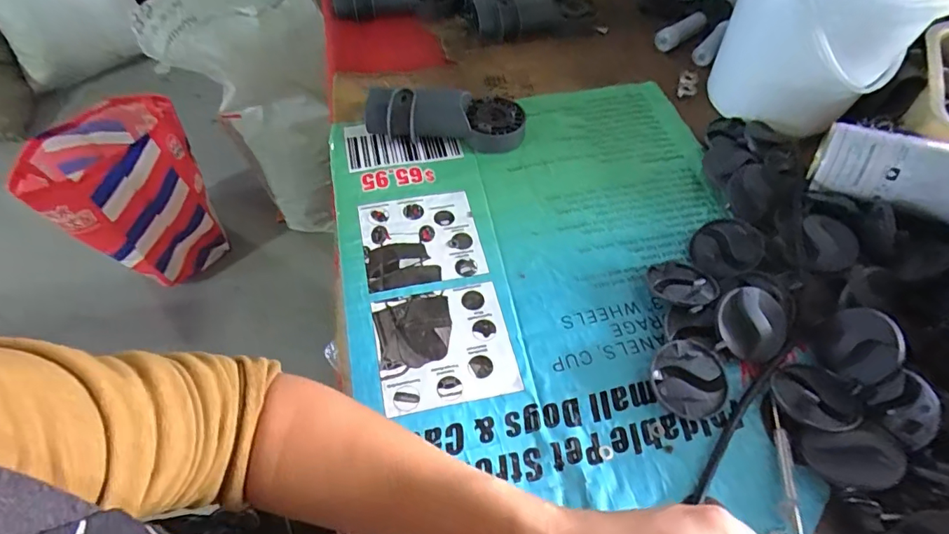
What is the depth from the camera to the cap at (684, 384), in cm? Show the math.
Opposite edges: (689, 339), (689, 420)
Real size across the line of sight ≈ 6.0 cm
Size in the image = 420 − 339 = 81 px
Focal length ≈ 490 px
Distance = focal length × real size / size in the image = 490 × 6.0 / 81 = 36.3 cm
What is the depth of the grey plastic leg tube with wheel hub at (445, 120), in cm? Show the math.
Opposite edges: (365, 103), (525, 131)
Real size across the line of sight ≈ 16.8 cm
Size in the image = √((525 − 365)² + (131 − 103)²) = 162 px
Distance = focal length × real size / size in the image = 490 × 16.8 / 162 = 50.8 cm
